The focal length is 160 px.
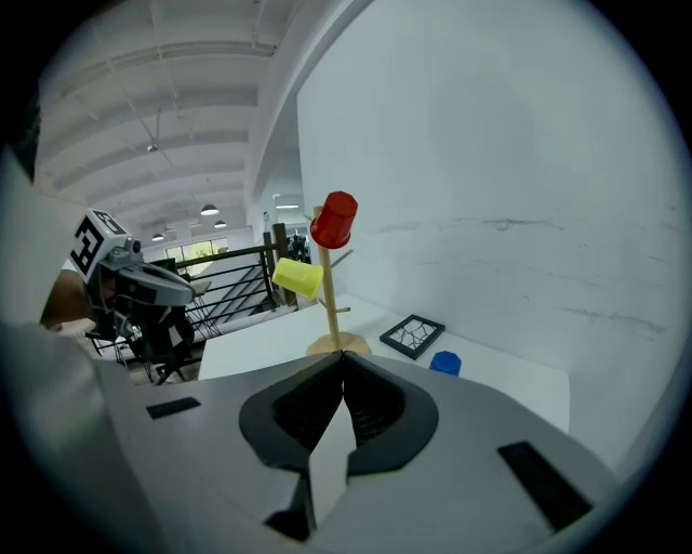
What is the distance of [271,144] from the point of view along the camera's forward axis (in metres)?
1.415

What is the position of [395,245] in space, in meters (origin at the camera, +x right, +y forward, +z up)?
(0.153, 0.496, 0.096)

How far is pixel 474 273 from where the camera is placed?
1.044 ft

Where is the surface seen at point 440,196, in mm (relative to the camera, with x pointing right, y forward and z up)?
(228, 342, 192)

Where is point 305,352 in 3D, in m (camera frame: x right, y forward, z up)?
(-0.107, 0.398, -0.200)

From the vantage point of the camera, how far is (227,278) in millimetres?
1983

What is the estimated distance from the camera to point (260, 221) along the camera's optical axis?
12.065ft

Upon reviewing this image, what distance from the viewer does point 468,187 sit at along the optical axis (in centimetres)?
28.2

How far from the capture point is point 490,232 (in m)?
0.270

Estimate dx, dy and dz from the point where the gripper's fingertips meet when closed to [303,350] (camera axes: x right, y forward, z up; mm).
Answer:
(-108, 302, -147)

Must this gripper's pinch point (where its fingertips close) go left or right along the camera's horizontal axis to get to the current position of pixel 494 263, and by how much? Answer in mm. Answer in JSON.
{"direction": "right", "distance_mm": 321}

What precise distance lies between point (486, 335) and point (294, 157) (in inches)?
156.95

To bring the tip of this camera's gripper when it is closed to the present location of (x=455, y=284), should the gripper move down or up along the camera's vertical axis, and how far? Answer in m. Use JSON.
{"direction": "up", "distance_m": 0.032}

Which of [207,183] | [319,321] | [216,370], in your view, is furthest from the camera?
[207,183]

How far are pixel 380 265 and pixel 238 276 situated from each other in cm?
224.3

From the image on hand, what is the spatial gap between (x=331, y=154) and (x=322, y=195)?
0.207 meters

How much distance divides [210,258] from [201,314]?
76.4cm

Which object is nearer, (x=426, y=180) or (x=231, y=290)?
(x=426, y=180)

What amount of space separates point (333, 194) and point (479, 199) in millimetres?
308

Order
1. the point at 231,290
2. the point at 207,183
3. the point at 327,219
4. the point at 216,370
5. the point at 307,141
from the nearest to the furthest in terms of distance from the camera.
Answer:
the point at 327,219, the point at 216,370, the point at 307,141, the point at 231,290, the point at 207,183

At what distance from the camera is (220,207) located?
383.7cm

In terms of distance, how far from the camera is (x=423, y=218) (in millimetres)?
397

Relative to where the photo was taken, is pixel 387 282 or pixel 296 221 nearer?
pixel 387 282

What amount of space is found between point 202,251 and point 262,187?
307.9 cm

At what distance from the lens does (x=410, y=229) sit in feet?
1.440

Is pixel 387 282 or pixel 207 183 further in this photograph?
pixel 207 183

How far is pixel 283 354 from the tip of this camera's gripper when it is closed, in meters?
0.364
